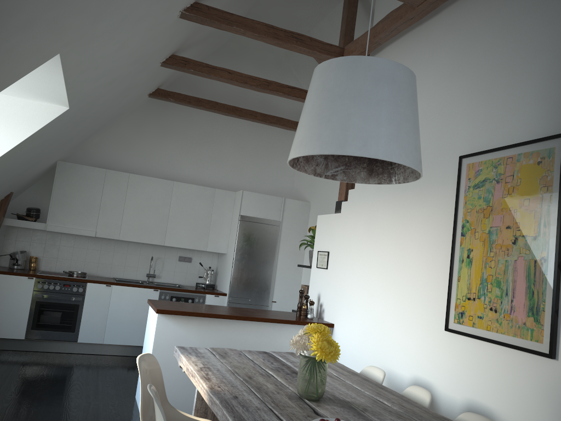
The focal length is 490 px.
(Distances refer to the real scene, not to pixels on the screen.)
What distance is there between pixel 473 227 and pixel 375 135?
1.28 meters

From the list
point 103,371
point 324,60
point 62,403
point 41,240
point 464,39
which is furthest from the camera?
point 41,240

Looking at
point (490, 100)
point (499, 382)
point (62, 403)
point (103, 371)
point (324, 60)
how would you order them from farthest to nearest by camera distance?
point (103, 371)
point (324, 60)
point (62, 403)
point (490, 100)
point (499, 382)

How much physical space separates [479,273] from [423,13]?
2.08 metres

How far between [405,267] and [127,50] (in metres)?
2.94

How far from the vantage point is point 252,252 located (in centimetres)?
681

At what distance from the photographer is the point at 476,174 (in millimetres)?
3155

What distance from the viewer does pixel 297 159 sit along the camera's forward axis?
8.81 ft

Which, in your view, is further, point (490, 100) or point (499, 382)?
point (490, 100)

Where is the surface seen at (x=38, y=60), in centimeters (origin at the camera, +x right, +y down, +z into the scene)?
(-149, -92, 299)

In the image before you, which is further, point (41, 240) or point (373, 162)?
point (41, 240)

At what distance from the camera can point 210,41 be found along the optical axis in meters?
6.60

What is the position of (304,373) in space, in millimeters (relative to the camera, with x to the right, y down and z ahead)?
(117, 797, 2384)

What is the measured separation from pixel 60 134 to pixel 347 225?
10.3 ft

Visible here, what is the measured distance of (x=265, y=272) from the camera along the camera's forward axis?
6.86 m

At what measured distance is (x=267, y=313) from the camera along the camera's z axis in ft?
15.7

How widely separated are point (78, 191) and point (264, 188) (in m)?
2.77

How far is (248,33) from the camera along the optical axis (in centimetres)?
451

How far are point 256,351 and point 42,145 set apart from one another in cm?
319

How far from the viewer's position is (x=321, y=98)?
7.73 ft

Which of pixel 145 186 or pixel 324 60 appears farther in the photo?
pixel 145 186

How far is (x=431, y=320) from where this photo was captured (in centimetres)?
338

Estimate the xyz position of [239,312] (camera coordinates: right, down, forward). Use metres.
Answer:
(-0.39, 0.96, 4.57)
